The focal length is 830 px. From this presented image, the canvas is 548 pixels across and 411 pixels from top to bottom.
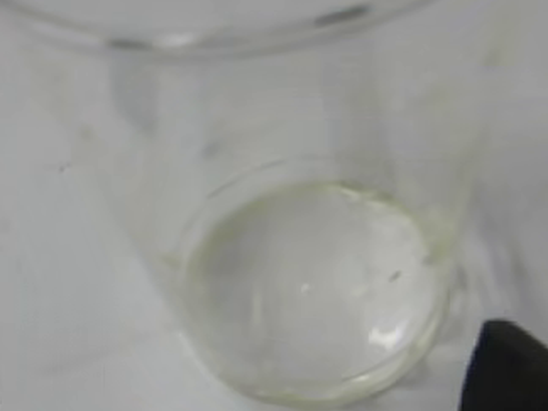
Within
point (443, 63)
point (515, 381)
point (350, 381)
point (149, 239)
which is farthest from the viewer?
point (443, 63)

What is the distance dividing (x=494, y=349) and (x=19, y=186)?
127 millimetres

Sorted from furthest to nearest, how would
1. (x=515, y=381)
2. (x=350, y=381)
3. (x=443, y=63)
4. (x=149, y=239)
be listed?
(x=443, y=63) → (x=149, y=239) → (x=350, y=381) → (x=515, y=381)

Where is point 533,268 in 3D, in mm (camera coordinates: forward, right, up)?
(167, 51, -12)

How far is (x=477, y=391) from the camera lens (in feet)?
0.381

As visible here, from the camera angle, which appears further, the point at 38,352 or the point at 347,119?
the point at 347,119

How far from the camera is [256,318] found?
16.7cm

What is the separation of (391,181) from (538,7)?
69 mm

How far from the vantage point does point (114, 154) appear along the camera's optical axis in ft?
0.661

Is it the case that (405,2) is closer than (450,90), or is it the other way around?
(450,90)

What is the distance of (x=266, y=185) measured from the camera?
189mm

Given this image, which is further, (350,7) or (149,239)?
(350,7)

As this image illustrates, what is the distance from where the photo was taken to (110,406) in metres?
0.157

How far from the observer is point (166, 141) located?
0.203 metres

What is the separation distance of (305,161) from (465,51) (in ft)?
0.170

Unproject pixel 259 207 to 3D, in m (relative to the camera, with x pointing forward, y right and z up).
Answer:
(0.186, -0.003, 0.000)

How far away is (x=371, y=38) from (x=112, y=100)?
0.227ft

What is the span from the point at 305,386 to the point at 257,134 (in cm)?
6.9

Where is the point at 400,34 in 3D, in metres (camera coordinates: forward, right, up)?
(0.217, 0.032, 0.044)

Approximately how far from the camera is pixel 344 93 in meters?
0.205

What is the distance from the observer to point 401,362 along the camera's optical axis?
0.157 m

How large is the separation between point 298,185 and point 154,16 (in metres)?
0.079

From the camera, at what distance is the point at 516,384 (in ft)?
0.341
